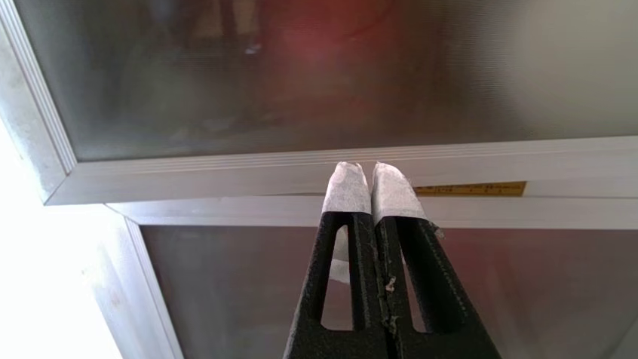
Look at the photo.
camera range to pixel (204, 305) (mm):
526
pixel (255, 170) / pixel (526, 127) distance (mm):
237
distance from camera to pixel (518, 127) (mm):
407
